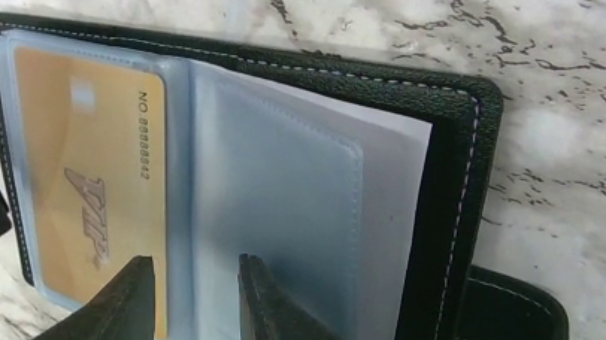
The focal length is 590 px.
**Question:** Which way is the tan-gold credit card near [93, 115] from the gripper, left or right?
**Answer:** Left.

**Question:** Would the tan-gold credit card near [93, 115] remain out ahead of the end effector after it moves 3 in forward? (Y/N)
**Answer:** N.

